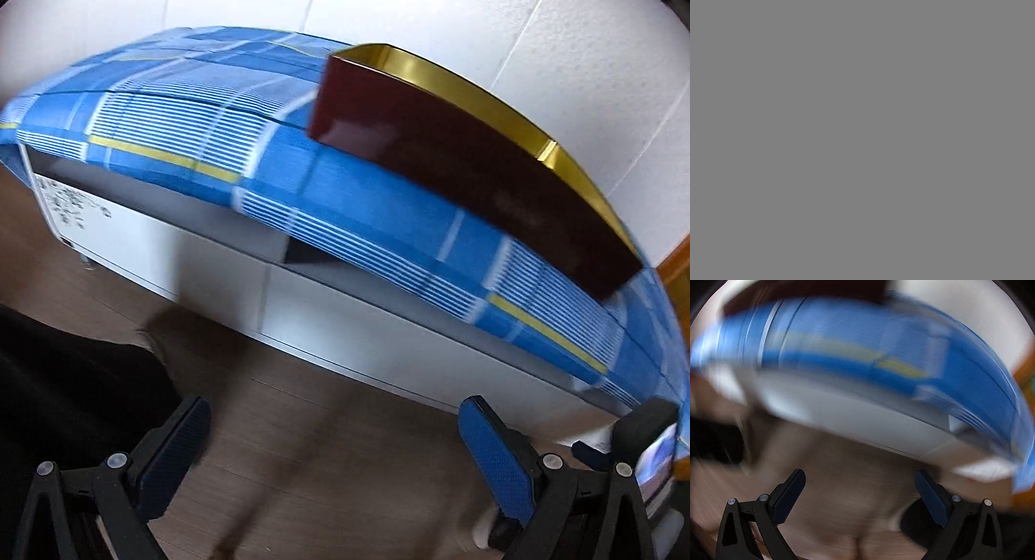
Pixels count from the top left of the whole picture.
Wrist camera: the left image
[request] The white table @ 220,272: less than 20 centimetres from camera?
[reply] no
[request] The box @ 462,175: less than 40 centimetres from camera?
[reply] yes
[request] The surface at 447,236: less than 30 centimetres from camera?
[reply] yes
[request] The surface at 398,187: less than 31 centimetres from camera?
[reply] yes
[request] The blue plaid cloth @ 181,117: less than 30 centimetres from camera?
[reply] yes
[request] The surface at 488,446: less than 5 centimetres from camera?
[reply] no
